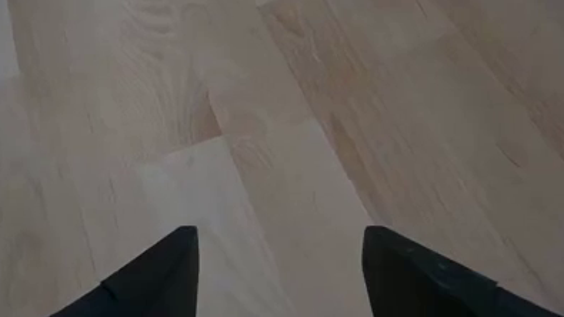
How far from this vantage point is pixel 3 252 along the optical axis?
0.187 meters

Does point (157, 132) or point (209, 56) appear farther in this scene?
point (209, 56)

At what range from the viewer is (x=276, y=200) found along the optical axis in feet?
0.655

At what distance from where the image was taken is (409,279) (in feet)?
0.275

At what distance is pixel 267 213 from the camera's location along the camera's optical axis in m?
0.197

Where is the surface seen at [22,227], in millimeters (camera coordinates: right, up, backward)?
(-114, -30, -192)

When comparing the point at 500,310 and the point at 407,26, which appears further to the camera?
the point at 407,26

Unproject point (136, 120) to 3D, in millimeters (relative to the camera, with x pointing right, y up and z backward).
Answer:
(-71, 18, -218)

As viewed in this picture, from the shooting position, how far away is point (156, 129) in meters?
0.216

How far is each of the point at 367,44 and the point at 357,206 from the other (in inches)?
3.46

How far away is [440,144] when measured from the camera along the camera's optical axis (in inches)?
8.39

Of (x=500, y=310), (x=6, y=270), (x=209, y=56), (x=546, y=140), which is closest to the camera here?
(x=500, y=310)

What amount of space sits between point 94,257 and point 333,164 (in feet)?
0.361

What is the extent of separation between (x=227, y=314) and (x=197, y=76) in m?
0.117

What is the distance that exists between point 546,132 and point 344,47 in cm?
9.9

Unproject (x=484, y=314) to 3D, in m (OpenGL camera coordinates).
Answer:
(0.028, -0.022, -0.066)

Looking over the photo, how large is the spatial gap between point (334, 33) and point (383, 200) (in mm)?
94

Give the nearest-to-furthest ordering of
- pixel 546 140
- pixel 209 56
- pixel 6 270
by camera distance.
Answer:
pixel 6 270 → pixel 546 140 → pixel 209 56

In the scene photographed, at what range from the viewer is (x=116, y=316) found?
61mm

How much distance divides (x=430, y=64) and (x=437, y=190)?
0.067 meters

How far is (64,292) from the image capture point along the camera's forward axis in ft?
0.590

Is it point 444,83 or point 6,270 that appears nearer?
point 6,270

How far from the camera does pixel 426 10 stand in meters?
0.250
